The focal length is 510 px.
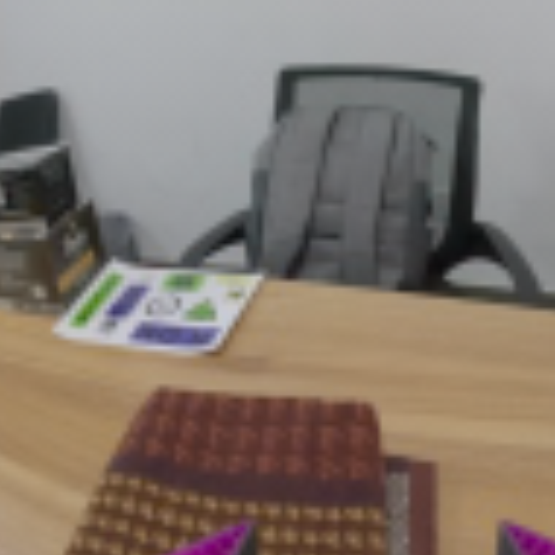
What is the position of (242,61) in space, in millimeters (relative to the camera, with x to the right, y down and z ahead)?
(-136, -685, 1525)

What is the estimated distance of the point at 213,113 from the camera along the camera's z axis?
5.366 ft

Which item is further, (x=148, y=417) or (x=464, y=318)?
(x=464, y=318)

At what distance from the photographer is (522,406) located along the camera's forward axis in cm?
35.8

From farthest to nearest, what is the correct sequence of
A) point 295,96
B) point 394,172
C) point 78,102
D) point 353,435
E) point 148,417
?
1. point 78,102
2. point 295,96
3. point 394,172
4. point 148,417
5. point 353,435

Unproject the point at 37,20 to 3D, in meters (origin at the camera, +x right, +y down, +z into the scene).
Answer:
(-0.969, -0.994, 1.602)

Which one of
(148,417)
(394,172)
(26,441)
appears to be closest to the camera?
(148,417)

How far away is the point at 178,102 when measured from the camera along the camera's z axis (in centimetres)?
164.7

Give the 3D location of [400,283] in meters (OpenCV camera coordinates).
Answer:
(0.212, 0.008, 0.874)

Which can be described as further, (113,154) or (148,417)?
(113,154)

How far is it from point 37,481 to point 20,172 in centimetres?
28.9

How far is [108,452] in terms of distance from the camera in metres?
0.358

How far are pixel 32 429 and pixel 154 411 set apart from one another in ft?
0.479

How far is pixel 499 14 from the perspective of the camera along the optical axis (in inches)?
48.94

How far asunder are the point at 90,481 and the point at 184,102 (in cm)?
150.8

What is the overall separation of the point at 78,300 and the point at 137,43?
1.353 meters

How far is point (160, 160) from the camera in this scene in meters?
1.769

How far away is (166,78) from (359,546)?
5.420ft

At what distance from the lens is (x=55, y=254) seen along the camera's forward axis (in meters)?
0.493

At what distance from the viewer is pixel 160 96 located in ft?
5.411

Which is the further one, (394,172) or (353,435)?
(394,172)

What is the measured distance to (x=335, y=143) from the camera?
0.890 meters

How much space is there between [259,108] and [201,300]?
1.208 metres
